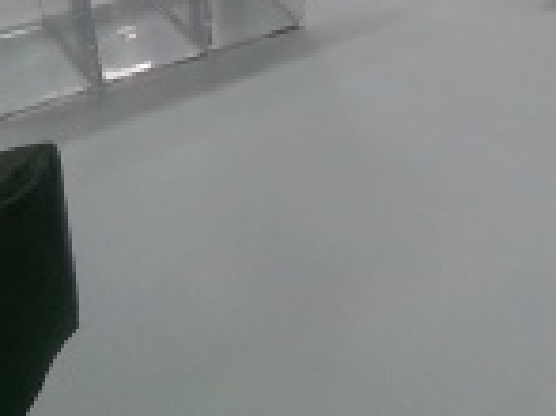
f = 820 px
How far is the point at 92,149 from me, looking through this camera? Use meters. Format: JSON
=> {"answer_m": 0.262}
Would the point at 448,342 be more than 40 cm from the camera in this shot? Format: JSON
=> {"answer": false}
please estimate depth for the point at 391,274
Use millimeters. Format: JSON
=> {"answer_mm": 220}
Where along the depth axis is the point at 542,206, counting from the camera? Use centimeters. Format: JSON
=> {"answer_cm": 23.7}
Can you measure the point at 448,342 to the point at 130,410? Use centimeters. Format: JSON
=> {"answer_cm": 7.6}
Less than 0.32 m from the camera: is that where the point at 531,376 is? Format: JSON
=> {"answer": true}
